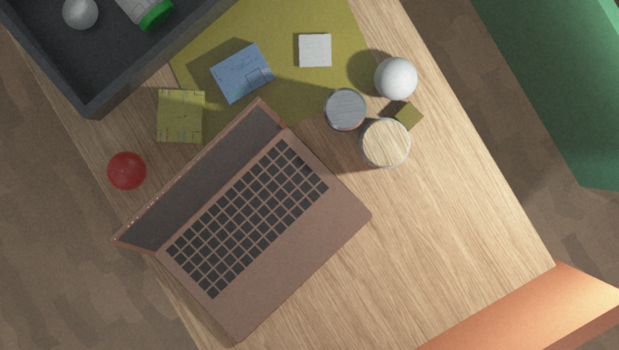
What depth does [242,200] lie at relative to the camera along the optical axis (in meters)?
1.819

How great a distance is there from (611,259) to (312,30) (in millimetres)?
1139

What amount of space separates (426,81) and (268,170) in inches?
11.68

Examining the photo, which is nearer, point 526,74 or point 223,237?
point 223,237

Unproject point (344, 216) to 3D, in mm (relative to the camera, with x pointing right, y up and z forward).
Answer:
(57, -68, 1818)

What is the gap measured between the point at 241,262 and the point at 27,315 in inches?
39.51

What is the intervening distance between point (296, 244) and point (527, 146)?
96.7 cm

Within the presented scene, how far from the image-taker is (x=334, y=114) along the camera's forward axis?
5.593 ft

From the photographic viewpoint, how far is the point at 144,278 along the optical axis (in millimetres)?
2632

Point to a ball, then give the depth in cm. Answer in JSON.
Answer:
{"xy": [395, 78], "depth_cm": 175.4}

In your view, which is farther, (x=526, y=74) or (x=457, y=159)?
(x=526, y=74)

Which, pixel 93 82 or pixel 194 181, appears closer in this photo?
pixel 194 181

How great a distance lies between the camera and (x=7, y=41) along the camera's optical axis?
2625mm

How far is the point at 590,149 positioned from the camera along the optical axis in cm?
228.7

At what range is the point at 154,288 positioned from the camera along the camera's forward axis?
2.632 m

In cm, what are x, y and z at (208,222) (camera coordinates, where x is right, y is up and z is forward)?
(-16.4, -7.8, 182.1)

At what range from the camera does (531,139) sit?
2.610 meters

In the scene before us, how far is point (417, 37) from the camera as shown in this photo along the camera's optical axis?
5.987 ft
